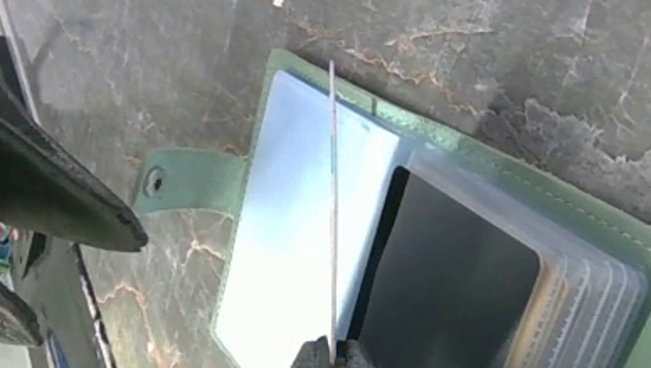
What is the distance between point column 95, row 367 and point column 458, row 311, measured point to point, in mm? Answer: The distance is about 293 mm.
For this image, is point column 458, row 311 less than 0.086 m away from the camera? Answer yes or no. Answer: No.
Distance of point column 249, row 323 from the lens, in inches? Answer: Its depth is about 9.0 in.
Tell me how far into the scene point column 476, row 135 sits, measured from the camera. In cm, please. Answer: Roughly 16.8 cm from the viewpoint.
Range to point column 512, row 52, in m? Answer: About 0.161 m from the camera.
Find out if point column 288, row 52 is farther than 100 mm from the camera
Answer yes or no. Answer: Yes.
